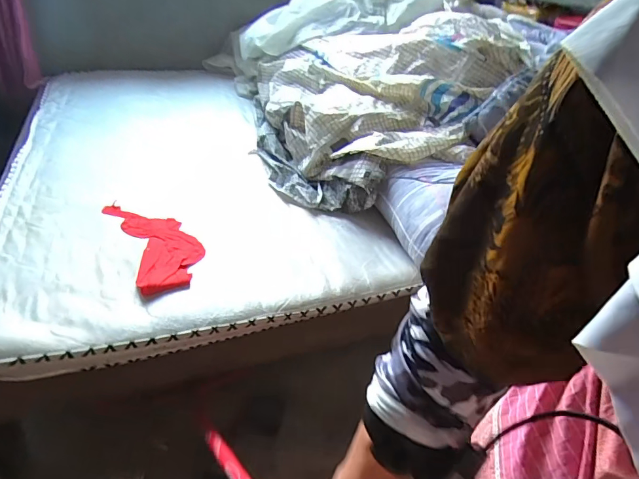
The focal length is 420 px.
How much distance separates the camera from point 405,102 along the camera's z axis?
1273 millimetres

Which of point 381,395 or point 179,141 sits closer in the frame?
point 381,395

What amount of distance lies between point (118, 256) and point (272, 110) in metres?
0.731

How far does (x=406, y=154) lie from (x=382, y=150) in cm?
6.4

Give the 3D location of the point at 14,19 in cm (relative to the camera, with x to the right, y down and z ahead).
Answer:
(-125.3, -90.3, 174.5)

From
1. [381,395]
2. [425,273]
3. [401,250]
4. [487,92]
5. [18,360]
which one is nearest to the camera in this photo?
[425,273]

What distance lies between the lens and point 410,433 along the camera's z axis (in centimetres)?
34.5

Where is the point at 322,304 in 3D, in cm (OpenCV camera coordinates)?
(0.6, 13.0, 84.5)

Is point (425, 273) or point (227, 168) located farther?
point (227, 168)

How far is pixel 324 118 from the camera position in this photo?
1.225 metres

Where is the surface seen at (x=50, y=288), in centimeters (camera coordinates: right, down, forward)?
(-50.2, 9.1, 79.2)

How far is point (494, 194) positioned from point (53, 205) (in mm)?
1097

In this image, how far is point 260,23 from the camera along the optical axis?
1.975 m

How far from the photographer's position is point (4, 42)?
173.7cm

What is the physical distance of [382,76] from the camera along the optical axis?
1.371m

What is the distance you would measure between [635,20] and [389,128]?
114.8 centimetres

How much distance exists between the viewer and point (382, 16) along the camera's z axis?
172.2 centimetres

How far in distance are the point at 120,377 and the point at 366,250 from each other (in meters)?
0.590

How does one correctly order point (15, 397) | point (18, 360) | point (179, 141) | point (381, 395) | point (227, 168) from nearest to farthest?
1. point (381, 395)
2. point (18, 360)
3. point (15, 397)
4. point (227, 168)
5. point (179, 141)

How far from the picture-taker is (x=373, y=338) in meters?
1.027

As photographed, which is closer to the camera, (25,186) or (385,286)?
(385,286)

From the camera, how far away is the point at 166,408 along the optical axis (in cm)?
91.1

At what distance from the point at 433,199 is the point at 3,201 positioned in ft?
3.352
